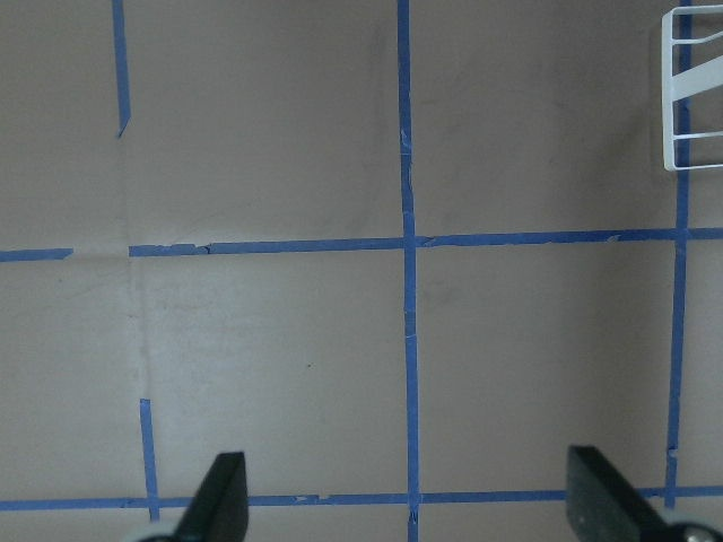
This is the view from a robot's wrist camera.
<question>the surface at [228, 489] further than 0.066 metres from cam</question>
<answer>Yes</answer>
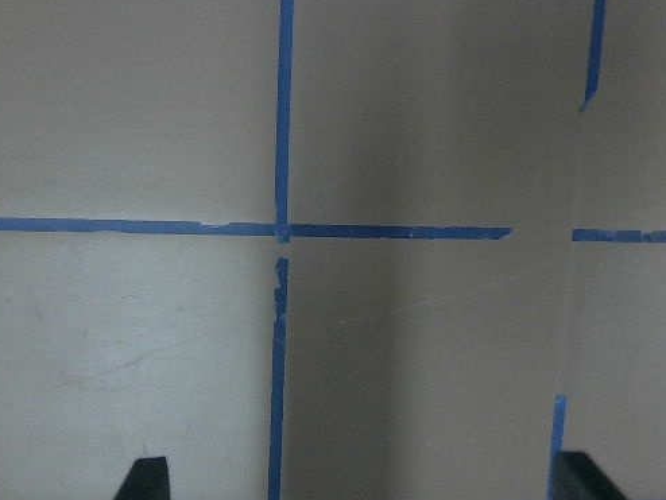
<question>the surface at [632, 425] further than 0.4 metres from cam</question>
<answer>Yes</answer>
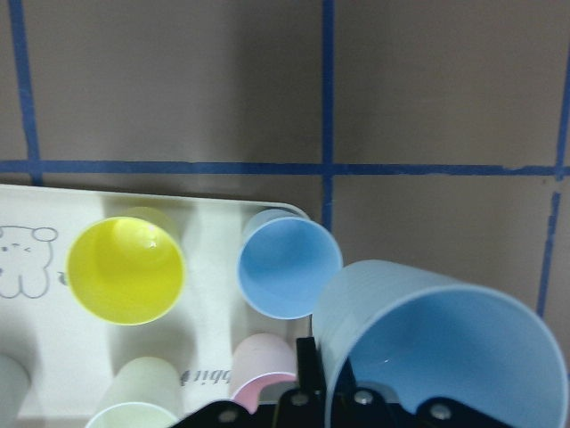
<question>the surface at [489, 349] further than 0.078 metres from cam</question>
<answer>Yes</answer>
